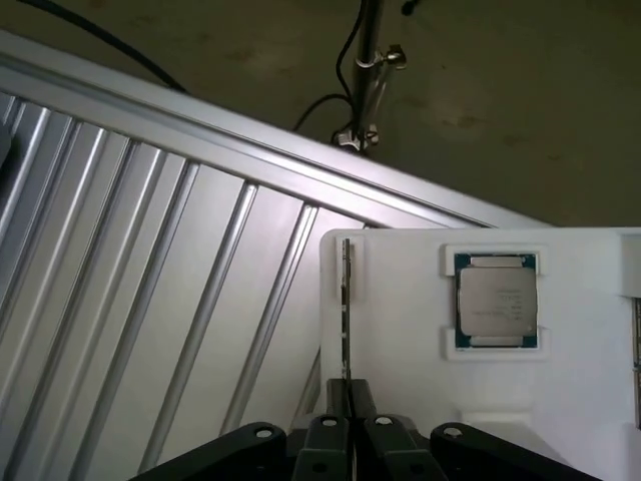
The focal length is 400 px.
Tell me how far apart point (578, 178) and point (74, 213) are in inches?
48.60

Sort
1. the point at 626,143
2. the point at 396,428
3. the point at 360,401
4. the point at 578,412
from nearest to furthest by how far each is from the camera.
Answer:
the point at 396,428 → the point at 360,401 → the point at 578,412 → the point at 626,143

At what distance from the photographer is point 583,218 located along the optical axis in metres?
1.09

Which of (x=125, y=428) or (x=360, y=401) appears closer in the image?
(x=360, y=401)

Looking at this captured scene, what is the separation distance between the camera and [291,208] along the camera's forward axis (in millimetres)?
245

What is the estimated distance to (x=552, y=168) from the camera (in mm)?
1098

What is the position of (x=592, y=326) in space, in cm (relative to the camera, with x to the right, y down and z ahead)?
(15.9, 4.7, 22.7)

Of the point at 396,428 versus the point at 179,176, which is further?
the point at 179,176

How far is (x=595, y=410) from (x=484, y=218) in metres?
0.13

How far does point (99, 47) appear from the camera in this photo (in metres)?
1.14

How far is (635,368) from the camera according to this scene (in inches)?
8.87

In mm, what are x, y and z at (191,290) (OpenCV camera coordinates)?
(-80, 28, 245)

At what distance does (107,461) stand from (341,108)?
3.390 ft

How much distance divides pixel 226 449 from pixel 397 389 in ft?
0.52

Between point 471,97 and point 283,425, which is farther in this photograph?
point 471,97

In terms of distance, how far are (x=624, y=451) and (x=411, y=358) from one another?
0.13 meters

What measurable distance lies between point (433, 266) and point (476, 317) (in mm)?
37

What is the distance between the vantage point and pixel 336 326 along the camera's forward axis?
0.23 m

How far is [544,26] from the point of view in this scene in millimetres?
1129

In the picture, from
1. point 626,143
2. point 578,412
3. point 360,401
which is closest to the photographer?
point 360,401

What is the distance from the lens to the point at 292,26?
1137 mm

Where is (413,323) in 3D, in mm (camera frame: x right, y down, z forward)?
(55, 46, 231)

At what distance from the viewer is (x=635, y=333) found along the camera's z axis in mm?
226
